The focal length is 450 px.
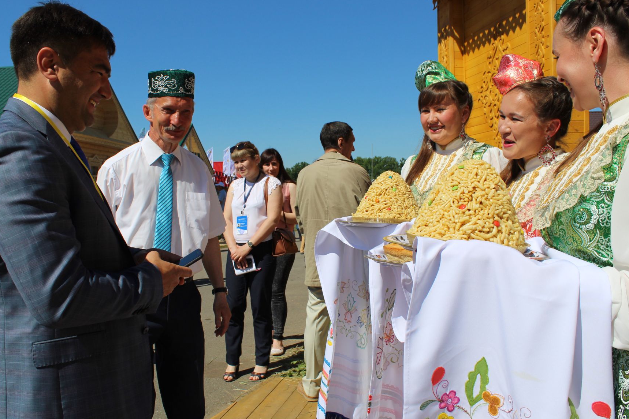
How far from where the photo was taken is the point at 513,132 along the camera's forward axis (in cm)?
231

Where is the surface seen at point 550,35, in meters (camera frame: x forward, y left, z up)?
(4.35, -2.26, 1.66)

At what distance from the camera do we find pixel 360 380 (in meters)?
2.18

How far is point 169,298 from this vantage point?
2338mm

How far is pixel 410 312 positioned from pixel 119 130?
18.0m

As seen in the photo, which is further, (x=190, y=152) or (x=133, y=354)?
(x=190, y=152)

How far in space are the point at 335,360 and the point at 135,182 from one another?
4.73ft

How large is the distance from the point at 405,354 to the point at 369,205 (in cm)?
104

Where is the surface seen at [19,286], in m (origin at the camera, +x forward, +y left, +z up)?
(1.24, 0.83, -0.22)

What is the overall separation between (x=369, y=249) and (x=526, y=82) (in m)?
1.21

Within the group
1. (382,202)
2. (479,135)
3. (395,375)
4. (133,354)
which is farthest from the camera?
(479,135)

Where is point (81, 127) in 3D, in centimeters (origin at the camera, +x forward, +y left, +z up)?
(163, 86, 30)

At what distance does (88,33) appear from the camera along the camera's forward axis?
1.54 metres

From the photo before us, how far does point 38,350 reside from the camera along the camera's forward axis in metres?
1.29

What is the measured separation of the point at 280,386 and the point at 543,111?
9.65ft

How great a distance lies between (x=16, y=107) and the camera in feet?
4.62

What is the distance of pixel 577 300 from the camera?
3.80 feet

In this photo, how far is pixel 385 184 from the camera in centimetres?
227

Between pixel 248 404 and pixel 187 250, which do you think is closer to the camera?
pixel 187 250

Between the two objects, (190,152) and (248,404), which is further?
(248,404)

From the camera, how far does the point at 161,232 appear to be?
96.2 inches

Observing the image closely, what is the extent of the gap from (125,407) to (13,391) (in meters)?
0.34

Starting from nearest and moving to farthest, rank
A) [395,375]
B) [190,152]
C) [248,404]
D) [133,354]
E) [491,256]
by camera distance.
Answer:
[491,256] → [133,354] → [395,375] → [190,152] → [248,404]
